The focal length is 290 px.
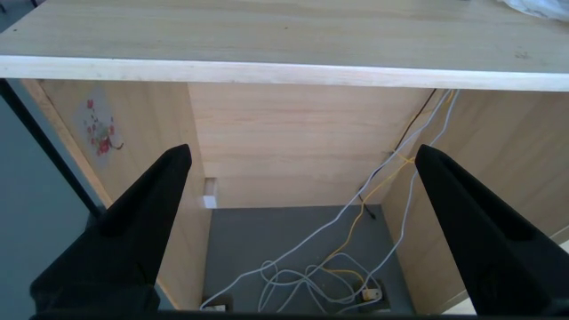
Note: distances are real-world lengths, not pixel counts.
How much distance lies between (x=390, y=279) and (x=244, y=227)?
0.66 meters

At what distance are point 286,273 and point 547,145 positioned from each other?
935 millimetres

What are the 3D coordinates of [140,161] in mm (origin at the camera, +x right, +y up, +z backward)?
(-254, 14, -517)

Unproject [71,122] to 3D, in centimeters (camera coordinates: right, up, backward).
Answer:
(-23.9, 5.3, -32.6)

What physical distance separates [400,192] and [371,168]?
16.8cm

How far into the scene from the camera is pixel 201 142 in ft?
3.38

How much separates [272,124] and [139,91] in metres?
0.53

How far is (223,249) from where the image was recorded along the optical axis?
1.25m

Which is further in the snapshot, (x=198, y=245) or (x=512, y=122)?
(x=198, y=245)

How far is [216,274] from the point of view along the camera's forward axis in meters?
1.19

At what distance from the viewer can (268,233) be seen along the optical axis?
130.3cm

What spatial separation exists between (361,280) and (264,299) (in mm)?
403

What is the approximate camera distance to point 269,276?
1.20 meters

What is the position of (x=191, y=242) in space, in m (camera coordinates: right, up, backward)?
(-0.307, -0.242, -0.968)

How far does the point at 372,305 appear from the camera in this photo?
1.16 metres

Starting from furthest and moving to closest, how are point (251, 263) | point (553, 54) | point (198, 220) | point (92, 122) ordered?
point (251, 263)
point (198, 220)
point (92, 122)
point (553, 54)

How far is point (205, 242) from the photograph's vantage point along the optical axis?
1.21 meters

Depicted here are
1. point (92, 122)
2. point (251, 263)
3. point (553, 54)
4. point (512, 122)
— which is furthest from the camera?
point (251, 263)

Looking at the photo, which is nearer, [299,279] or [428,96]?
[428,96]

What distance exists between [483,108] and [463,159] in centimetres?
15.9

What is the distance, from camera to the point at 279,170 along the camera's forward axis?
1.19m

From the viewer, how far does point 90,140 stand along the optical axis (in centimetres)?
36.4
